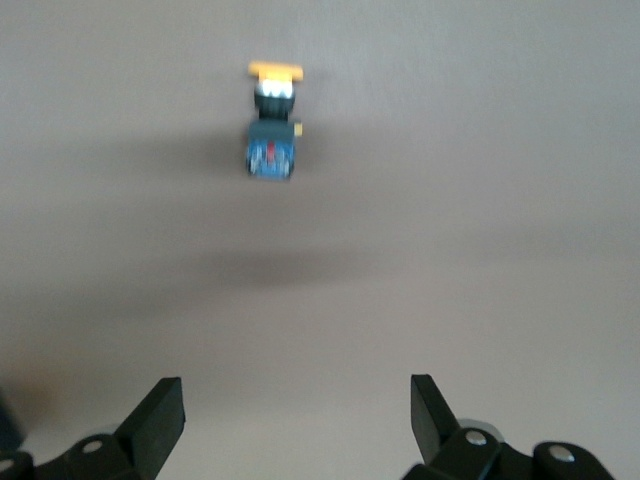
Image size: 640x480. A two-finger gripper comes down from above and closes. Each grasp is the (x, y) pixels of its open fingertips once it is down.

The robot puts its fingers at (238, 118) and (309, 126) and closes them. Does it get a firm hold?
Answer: Yes

